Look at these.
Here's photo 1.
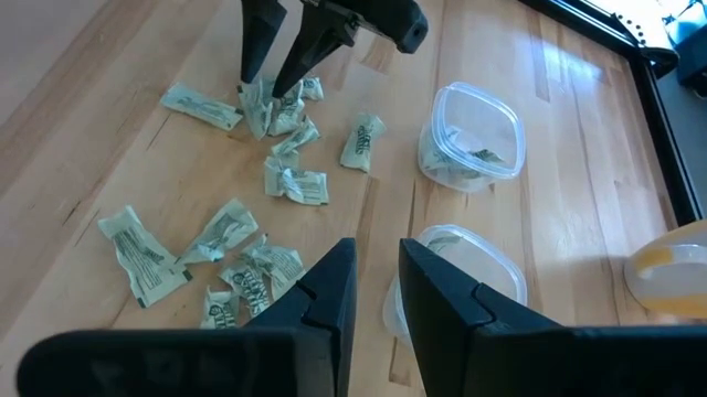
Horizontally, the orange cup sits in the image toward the right.
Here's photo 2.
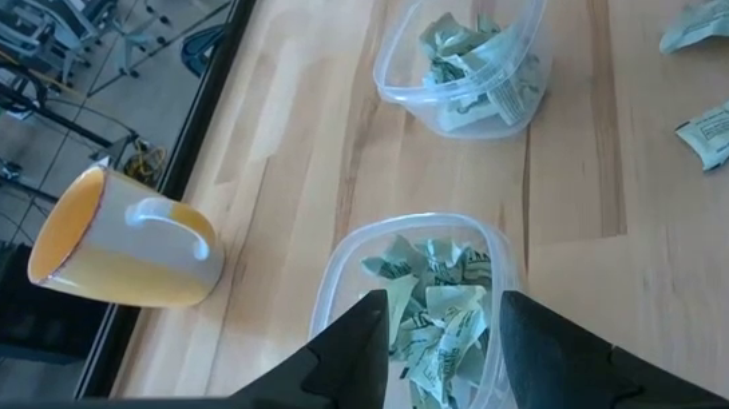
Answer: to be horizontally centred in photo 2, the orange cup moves right.
